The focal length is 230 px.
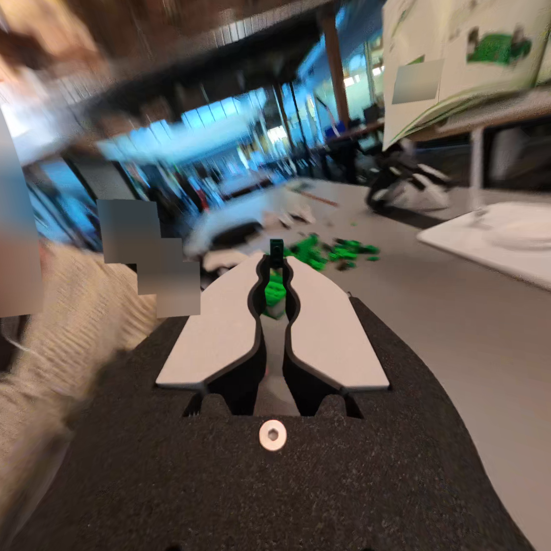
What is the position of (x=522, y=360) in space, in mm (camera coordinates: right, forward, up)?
(198, 186, -68)

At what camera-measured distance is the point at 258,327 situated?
0.262ft

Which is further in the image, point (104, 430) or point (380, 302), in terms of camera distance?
point (380, 302)

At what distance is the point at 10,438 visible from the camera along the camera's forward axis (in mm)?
204

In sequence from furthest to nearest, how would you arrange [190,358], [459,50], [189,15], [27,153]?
[27,153]
[189,15]
[459,50]
[190,358]

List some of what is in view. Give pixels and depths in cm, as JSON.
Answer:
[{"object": "green assembly", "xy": [274, 293], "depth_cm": 18.1}, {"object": "small dark green brick", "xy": [276, 250], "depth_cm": 13.4}]

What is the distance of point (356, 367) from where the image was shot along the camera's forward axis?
0.068m

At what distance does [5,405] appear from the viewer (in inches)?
8.21

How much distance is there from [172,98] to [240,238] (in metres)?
5.257

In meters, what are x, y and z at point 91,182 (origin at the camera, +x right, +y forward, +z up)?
(-0.523, 0.658, 0.265)

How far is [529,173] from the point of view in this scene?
210.0 cm

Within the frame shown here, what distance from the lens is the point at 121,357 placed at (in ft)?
1.180

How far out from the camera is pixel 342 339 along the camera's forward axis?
3.01 inches

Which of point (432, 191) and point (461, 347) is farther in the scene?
point (432, 191)

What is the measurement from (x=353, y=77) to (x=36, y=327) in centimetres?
668.1

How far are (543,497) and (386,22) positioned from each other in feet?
1.750

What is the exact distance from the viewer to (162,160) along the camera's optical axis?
4681 millimetres

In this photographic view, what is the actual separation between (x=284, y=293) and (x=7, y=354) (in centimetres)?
28.3
